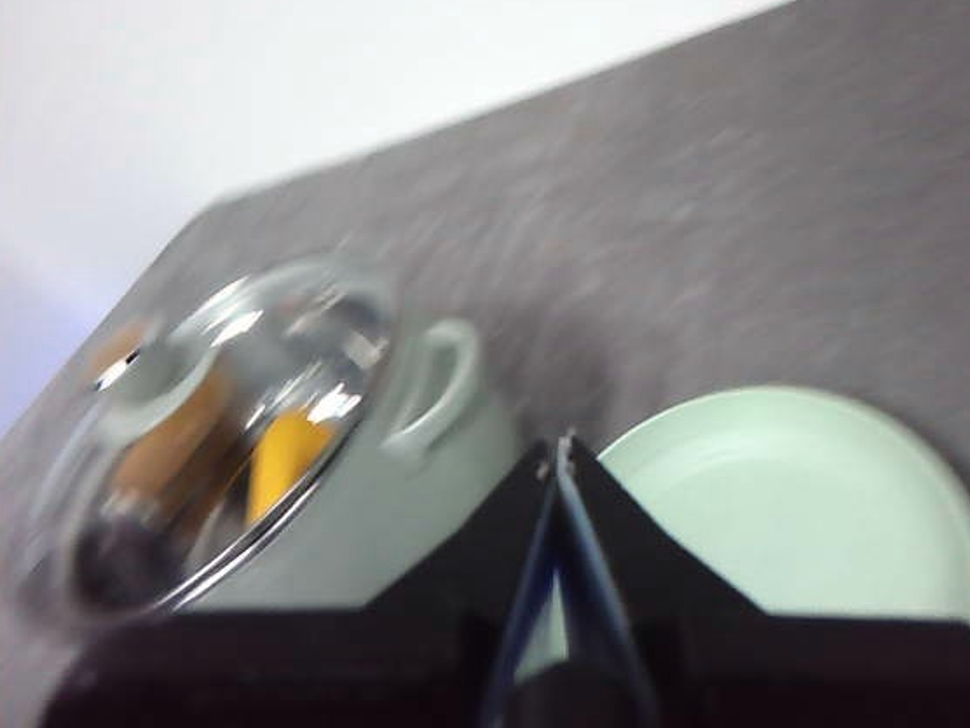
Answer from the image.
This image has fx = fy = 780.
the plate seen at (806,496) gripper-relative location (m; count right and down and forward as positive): (+0.115, +0.140, +0.190)
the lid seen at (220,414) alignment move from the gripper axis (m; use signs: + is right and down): (-0.206, +0.165)
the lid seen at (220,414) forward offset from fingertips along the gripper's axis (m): 0.313
